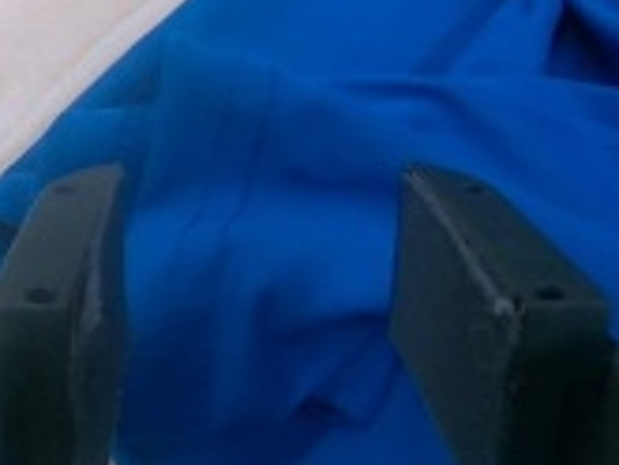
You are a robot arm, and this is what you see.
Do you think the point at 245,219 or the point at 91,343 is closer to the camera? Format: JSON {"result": "point at 91,343"}
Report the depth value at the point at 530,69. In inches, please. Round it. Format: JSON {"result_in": 7}
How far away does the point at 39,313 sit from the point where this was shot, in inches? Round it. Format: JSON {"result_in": 3}
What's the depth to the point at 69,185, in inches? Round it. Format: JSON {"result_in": 4}
